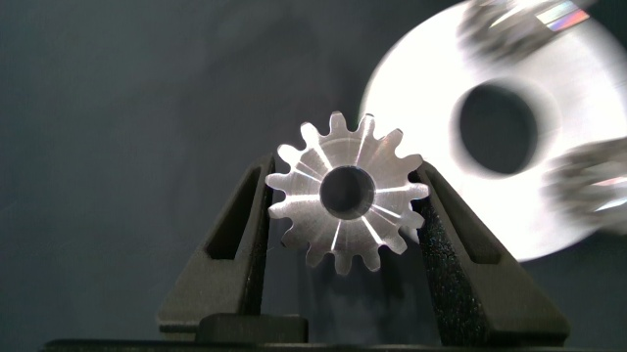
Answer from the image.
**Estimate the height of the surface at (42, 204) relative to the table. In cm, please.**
0.0 cm

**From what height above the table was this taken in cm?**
17.7 cm

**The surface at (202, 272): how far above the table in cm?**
10.5 cm

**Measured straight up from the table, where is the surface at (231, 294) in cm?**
10.9 cm

